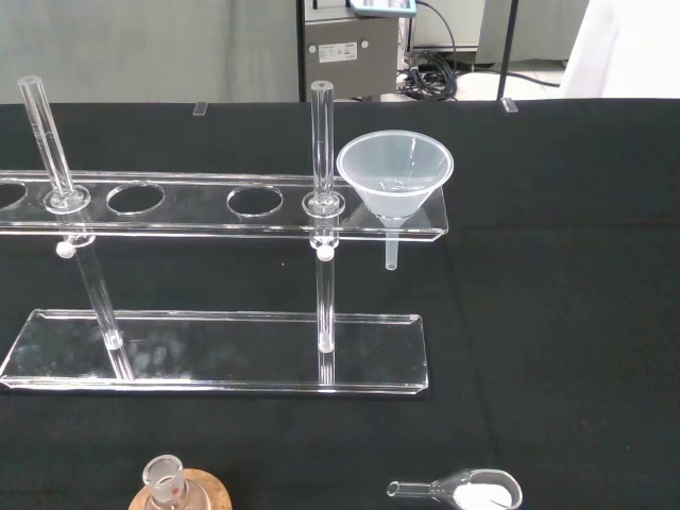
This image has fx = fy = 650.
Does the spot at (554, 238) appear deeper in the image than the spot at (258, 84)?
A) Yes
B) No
B
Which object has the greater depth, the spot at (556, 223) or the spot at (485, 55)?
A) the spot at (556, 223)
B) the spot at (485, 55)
B
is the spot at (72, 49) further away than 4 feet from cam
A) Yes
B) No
A
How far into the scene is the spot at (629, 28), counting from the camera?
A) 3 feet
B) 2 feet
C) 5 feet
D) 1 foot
C
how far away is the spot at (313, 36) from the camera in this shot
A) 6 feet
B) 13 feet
A
